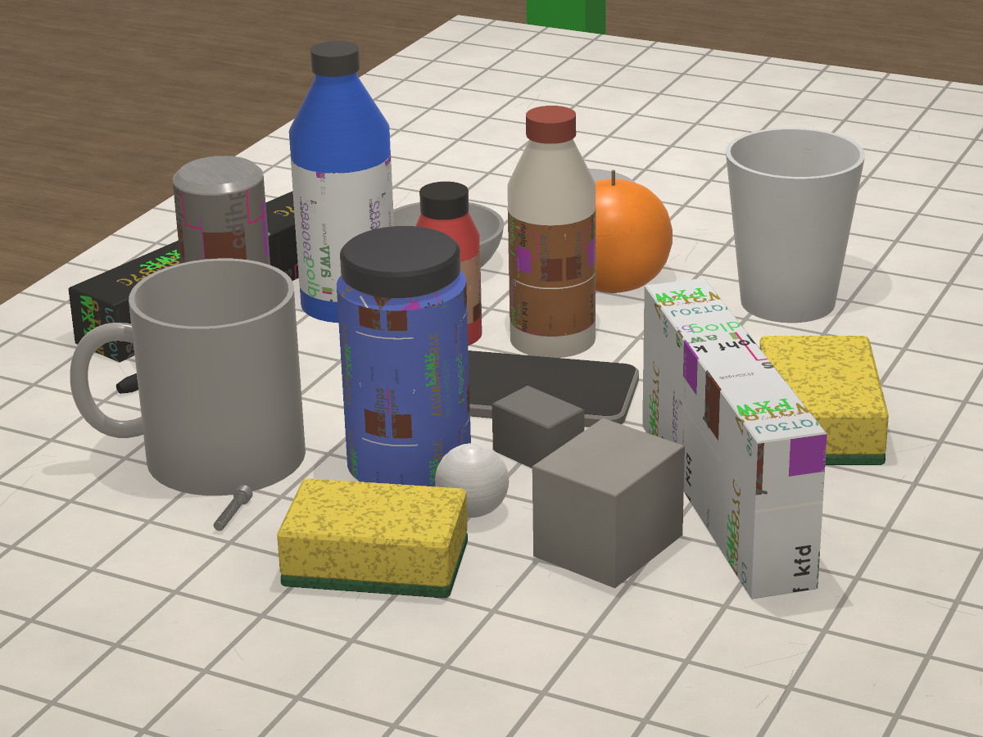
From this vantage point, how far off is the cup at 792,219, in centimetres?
Depth: 130.4 centimeters.
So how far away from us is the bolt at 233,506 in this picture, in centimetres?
It's roughly 114.7 centimeters from the lens.
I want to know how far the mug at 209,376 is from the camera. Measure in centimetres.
That's 113.6 centimeters.
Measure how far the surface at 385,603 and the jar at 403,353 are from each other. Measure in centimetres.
Looks like 13.6 centimeters.
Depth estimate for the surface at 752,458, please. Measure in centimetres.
The depth is 103.7 centimeters.
